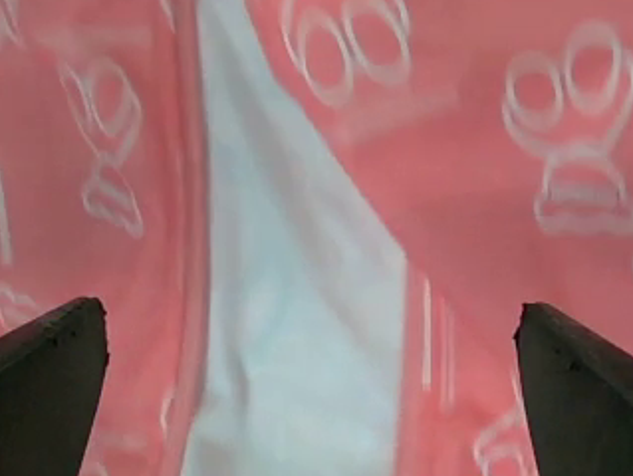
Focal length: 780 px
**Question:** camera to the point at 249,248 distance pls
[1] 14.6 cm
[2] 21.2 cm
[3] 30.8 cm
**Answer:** 3

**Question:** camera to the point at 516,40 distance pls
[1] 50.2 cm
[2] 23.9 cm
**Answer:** 2

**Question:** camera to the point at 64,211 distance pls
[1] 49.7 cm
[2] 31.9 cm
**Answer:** 2

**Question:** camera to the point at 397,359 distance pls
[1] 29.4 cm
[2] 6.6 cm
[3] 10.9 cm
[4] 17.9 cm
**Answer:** 1

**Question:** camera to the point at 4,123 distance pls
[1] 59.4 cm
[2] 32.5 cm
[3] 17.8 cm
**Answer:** 2

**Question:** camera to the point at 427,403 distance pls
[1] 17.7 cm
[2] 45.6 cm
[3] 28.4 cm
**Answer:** 3

